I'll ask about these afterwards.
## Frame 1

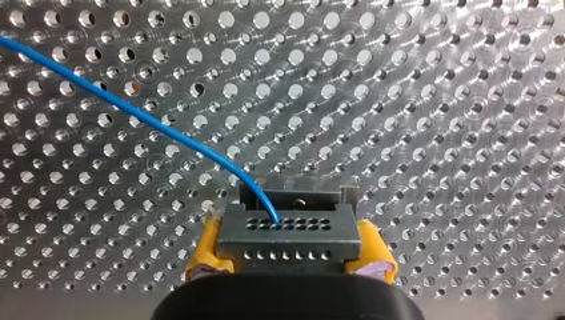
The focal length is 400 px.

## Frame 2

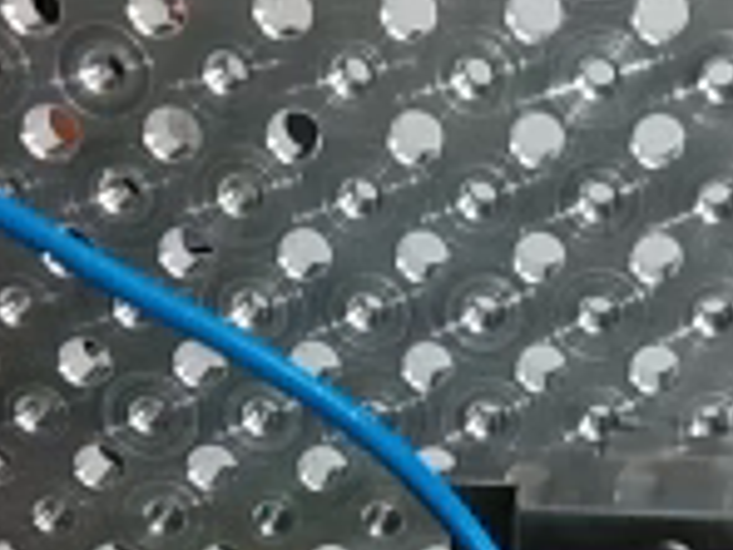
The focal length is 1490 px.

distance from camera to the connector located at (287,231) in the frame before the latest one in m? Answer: Approximately 0.130 metres
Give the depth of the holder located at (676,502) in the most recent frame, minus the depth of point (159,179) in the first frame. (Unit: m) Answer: -0.126 metres
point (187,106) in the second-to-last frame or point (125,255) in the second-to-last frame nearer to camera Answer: Point (187,106) in the second-to-last frame
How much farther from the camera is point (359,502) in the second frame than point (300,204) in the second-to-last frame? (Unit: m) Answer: 0.129 metres
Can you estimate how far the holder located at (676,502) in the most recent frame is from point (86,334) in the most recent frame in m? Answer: Approximately 0.151 metres
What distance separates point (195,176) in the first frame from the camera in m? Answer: Approximately 0.268 metres
